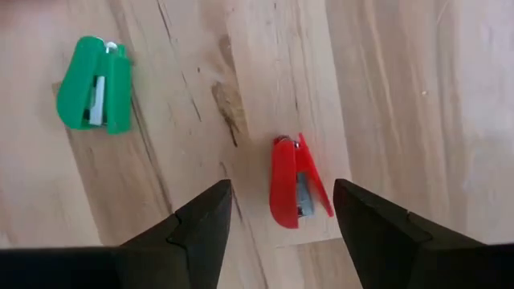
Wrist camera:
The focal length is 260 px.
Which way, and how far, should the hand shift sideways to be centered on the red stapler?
Roughly 3mm right for the red stapler.
